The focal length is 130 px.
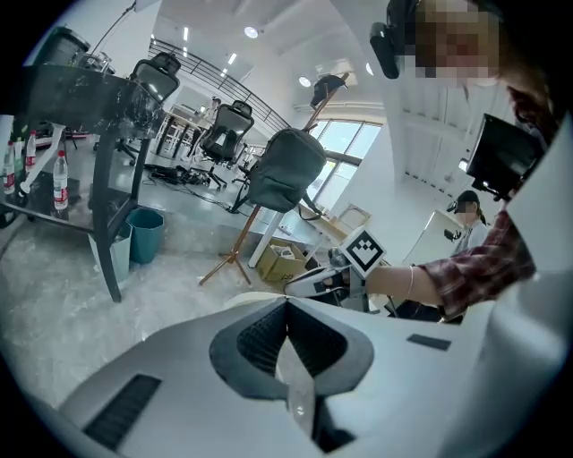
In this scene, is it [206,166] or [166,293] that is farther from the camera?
[206,166]

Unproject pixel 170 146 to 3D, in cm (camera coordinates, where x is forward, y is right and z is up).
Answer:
(260.3, -307.4, 225.3)

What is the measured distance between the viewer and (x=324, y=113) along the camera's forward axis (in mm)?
4660

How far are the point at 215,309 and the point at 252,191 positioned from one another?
724mm

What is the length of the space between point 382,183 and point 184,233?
410.7 cm

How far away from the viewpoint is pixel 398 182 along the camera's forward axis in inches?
106.68

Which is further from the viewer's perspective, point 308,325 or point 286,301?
point 286,301

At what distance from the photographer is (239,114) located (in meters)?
1.370

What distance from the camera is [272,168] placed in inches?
23.46

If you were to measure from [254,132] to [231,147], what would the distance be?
517.7 cm

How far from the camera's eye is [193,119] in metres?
3.441

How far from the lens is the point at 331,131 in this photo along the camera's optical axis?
4670 mm

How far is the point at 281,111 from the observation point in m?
5.070

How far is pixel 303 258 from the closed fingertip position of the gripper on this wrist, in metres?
1.316

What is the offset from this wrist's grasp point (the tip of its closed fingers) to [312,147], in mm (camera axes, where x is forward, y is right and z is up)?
(429, 109, 423)

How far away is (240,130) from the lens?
1490mm

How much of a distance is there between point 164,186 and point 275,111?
6.432 metres

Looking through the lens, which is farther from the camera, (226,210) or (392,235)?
(392,235)

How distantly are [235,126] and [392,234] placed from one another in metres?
3.685

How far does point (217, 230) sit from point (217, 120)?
151.7cm

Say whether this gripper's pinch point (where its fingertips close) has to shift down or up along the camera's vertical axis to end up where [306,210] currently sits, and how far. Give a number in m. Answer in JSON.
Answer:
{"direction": "up", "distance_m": 0.182}

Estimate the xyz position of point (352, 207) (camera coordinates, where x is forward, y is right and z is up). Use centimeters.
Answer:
(344.6, 182.5, 63.3)

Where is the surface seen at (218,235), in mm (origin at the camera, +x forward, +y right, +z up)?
(1048, -558, -46)

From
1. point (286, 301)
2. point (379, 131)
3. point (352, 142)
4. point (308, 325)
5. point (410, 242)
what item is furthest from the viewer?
point (352, 142)

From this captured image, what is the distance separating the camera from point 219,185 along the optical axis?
5.890 feet

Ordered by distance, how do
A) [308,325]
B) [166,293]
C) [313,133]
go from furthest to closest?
[313,133] → [166,293] → [308,325]

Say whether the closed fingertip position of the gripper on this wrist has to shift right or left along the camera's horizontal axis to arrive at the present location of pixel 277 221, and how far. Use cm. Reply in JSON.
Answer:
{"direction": "left", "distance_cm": 7.2}
